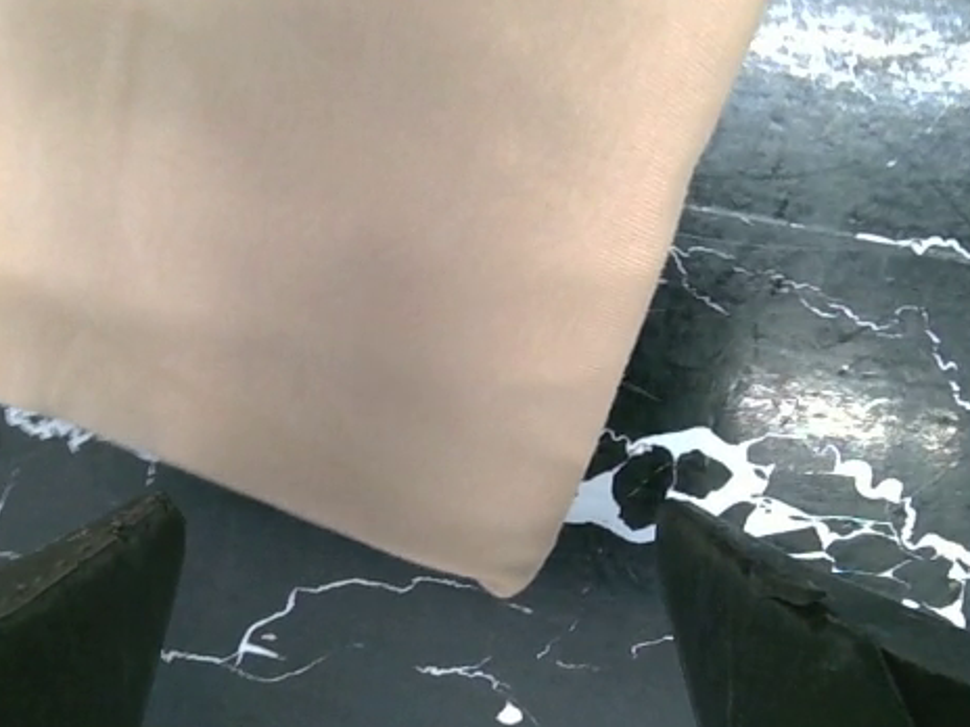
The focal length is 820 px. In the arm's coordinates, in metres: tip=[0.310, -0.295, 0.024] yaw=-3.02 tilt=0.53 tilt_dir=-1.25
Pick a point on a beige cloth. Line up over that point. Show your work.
Beige cloth: pixel (291, 199)
Going straight down, the gripper lands at: (425, 504)
Error right in the picture ≈ -0.023 m
Error up in the picture ≈ 0.056 m
Picture right, in the arm's axes = (cos(yaw), sin(yaw)) = (cos(-3.02), sin(-3.02)) = (-0.993, -0.121)
Picture up, in the arm's axes = (-sin(yaw), cos(yaw)) = (0.121, -0.993)
Move = error right × picture right + error up × picture up = -0.023 × (-0.993, -0.121) + 0.056 × (0.121, -0.993) = (0.030, -0.053) m
New position = tip + move = (0.310, -0.295) + (0.030, -0.053) = (0.340, -0.348) m
Distance to move = √(0.030² + (-0.053)²) = 0.061 m
Lined up to begin with (within 0.02 m)? 0.061 ≥ 0.02, so no
